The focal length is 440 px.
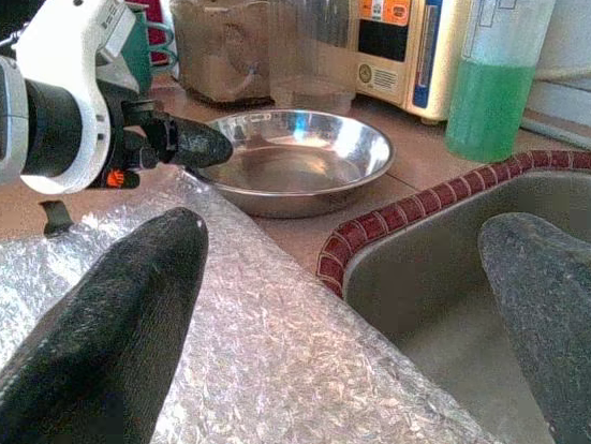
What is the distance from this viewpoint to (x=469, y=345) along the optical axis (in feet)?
1.27

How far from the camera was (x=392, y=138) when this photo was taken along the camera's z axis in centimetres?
41.0

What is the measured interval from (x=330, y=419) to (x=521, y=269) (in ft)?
0.30

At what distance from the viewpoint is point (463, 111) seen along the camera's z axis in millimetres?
360

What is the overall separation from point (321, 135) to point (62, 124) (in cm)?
22.3

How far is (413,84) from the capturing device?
40.2 cm

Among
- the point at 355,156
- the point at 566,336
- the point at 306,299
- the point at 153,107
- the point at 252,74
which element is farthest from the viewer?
the point at 252,74

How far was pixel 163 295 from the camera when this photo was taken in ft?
0.24

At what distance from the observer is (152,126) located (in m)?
0.26

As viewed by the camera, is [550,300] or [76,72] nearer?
[550,300]

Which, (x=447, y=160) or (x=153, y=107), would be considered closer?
(x=153, y=107)

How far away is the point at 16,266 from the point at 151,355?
0.637 ft

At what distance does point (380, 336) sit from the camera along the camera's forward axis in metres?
0.18

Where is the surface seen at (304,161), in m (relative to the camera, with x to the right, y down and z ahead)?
(0.007, -0.052, 0.367)

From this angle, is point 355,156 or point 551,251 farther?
point 355,156

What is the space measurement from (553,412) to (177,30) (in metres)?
0.51

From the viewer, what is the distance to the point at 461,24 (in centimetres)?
34.8

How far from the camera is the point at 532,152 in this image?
390mm

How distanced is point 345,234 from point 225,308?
109mm

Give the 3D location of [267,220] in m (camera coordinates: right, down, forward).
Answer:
(-0.018, -0.001, 0.284)

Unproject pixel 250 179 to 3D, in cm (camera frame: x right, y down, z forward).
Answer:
(-3.5, -3.3, 33.8)

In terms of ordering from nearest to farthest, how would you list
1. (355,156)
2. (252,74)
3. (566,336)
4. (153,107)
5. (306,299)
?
(566,336) → (306,299) → (153,107) → (355,156) → (252,74)

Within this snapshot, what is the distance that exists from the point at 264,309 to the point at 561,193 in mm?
327
